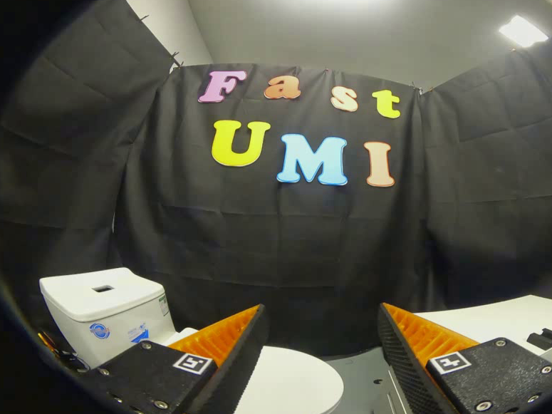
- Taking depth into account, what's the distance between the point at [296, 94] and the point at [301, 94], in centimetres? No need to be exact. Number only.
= 3
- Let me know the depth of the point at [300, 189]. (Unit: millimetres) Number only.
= 1184
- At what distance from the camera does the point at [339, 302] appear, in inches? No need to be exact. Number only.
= 42
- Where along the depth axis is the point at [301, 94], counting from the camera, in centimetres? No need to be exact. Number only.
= 137
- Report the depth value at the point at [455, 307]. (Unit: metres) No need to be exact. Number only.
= 0.75
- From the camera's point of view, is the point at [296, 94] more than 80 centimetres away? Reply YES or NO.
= YES
